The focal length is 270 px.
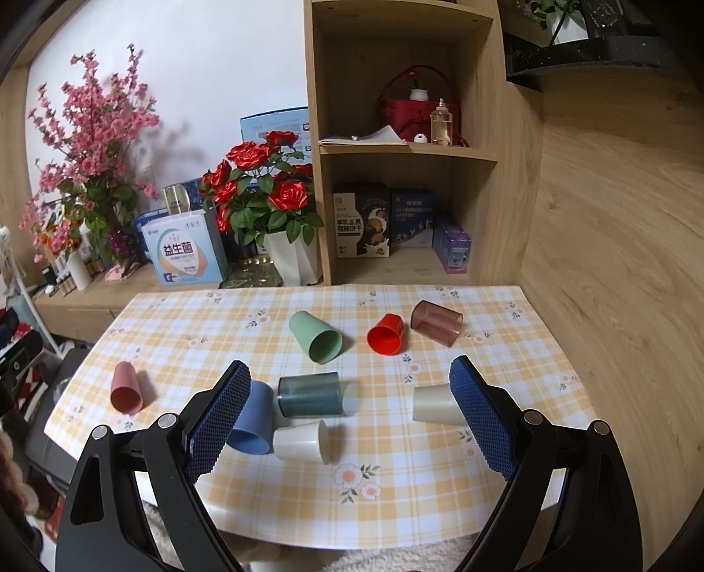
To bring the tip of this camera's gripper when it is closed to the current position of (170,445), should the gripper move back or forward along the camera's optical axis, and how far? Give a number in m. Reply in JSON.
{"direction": "back", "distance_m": 0.071}

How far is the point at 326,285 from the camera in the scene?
2.373ft

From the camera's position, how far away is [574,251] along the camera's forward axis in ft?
1.403

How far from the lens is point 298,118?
0.728 metres

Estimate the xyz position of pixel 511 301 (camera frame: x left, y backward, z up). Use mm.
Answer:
(-437, -631, -25)

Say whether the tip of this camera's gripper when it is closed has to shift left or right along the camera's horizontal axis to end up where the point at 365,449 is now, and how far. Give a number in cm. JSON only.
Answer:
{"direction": "right", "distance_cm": 2.6}

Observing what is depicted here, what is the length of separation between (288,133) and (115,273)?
107.6 centimetres

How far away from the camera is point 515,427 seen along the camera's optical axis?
65 mm

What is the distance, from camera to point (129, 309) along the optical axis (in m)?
0.674

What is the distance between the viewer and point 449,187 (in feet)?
2.903

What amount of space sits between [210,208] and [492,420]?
0.874m

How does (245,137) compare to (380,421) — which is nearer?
(380,421)

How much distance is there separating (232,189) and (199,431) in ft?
1.840

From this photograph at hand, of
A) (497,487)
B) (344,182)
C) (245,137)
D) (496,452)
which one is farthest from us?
(344,182)

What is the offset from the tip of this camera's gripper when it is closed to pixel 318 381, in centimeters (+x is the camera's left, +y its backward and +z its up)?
(4.5, -25.9, -9.6)

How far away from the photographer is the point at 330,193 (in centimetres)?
71.3

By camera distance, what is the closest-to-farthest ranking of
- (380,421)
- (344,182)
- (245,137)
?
(380,421)
(245,137)
(344,182)

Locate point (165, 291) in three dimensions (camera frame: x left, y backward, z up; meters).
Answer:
(0.648, -0.811, 0.001)

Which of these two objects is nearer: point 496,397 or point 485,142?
point 496,397

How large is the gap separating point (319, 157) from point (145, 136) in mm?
925

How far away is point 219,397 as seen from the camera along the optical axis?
0.085 meters

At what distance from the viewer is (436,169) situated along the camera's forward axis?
2.817 feet

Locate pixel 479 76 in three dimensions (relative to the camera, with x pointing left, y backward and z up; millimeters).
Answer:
(-344, -479, 564)

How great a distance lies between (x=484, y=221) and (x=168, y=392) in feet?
2.769

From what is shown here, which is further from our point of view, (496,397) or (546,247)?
(546,247)

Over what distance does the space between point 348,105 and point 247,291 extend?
2.187 ft

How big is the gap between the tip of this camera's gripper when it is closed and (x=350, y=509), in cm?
28.8
